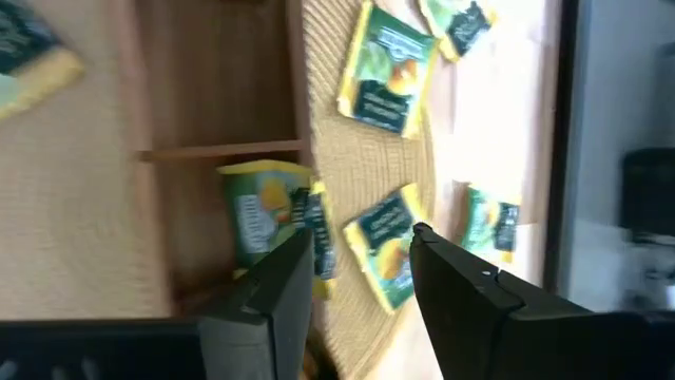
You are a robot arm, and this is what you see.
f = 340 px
What is the distance that the fingertips are from the green tea sachet located at (392, 52)? (in centimeters) Answer in JSON.
=> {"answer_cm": 16.5}
